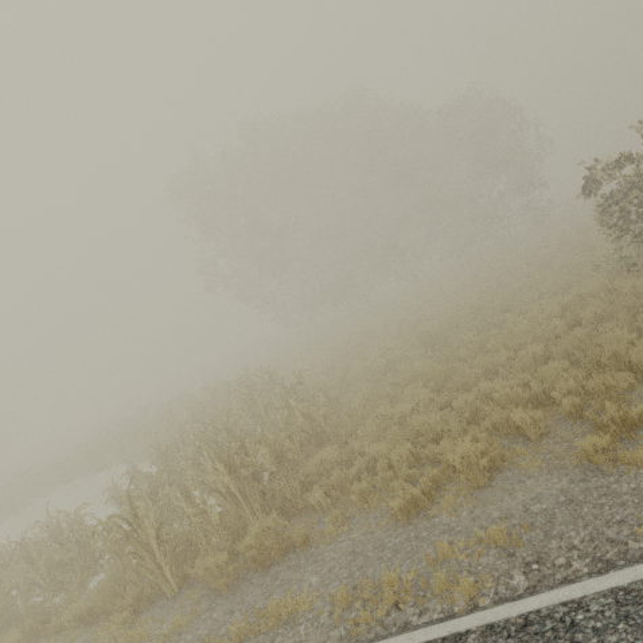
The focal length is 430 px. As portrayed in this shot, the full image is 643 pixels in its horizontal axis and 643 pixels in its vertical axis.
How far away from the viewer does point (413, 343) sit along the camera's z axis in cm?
1526

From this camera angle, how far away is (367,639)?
4.46 metres

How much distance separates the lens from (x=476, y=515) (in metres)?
5.48

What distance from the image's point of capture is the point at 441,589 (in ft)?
15.0

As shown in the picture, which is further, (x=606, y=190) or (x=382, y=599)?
(x=606, y=190)

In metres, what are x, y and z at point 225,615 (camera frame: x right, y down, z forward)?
(-1.33, 4.14, 6.19)

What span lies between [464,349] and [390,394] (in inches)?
99.3

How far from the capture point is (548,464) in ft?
18.8

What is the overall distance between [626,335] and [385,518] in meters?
5.63

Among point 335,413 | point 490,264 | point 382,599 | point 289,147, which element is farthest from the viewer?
point 289,147

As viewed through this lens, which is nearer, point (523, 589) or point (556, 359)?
point (523, 589)

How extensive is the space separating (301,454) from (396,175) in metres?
25.1

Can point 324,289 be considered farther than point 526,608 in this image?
Yes

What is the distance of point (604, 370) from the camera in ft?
23.5

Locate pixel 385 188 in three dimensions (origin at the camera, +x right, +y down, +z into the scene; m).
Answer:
(4.76, -9.69, 31.10)

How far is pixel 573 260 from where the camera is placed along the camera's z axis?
15.8 m

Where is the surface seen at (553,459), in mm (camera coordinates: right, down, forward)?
(3267, 1926, 5773)

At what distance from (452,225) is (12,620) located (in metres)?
32.5

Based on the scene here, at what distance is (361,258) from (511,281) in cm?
1832

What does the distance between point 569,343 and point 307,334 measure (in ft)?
98.3

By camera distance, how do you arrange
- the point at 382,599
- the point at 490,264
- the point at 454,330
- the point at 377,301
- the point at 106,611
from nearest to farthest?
the point at 382,599
the point at 106,611
the point at 454,330
the point at 490,264
the point at 377,301
